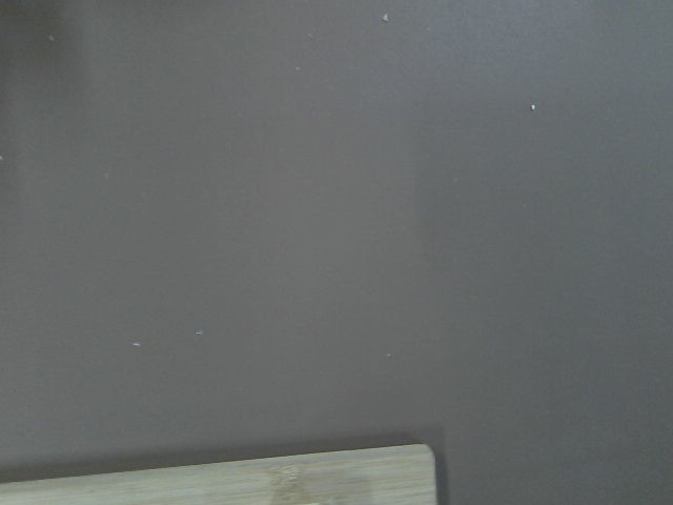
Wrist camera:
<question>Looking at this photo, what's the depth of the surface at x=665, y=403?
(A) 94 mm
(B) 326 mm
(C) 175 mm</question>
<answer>B</answer>
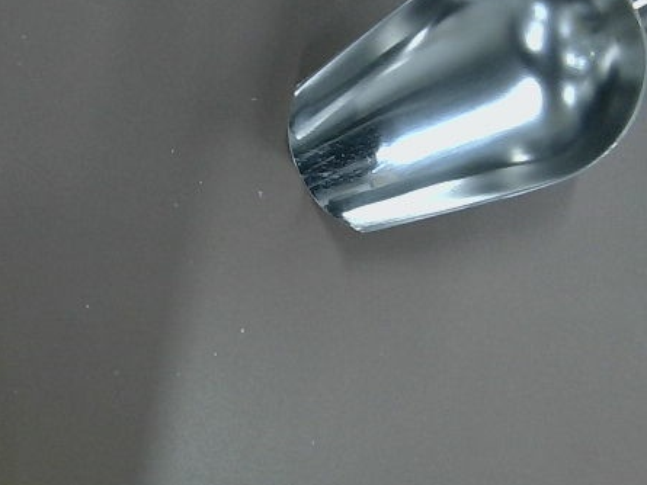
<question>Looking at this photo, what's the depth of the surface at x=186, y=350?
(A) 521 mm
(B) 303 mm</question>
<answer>B</answer>
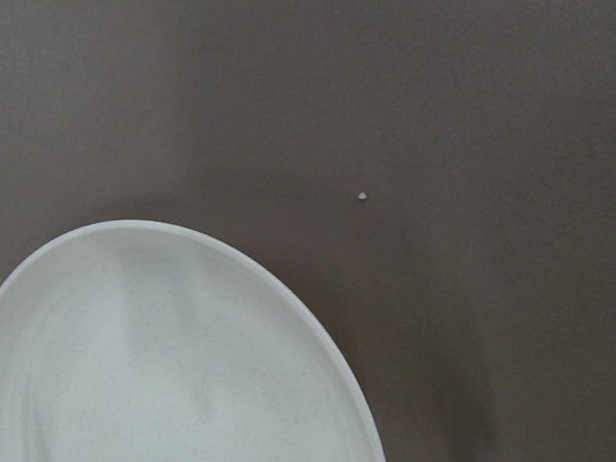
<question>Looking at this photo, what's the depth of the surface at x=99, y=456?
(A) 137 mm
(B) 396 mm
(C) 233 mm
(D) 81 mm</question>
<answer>C</answer>
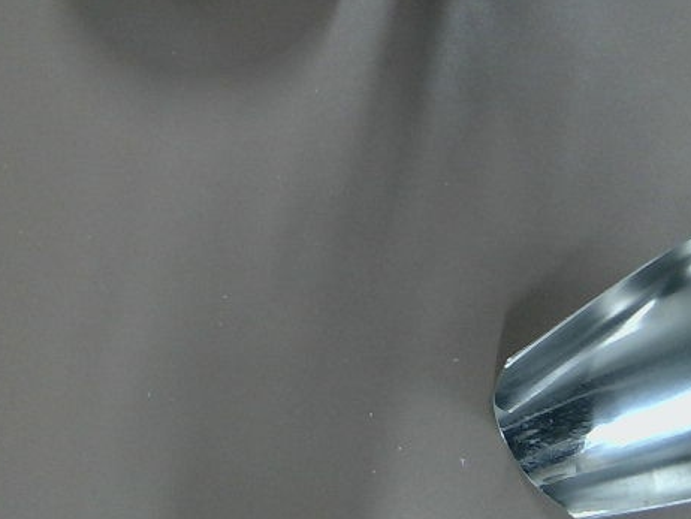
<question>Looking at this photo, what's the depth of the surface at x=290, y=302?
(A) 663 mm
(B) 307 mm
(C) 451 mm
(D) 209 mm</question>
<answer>B</answer>
